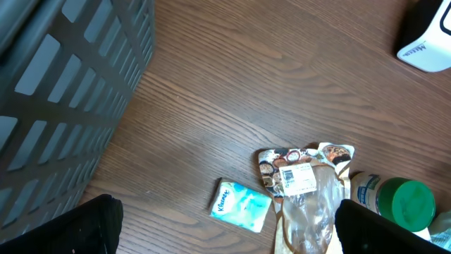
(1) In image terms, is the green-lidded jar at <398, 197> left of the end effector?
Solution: no
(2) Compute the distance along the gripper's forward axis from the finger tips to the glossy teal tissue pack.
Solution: 0.162m
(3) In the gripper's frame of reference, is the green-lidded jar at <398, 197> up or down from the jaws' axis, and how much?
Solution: 0.135m down
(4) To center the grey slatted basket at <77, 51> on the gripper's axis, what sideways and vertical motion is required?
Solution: 0.083m to the left / 0.054m up
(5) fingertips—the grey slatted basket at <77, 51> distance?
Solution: 0.118m
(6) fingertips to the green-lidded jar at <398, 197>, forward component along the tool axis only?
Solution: 0.150m
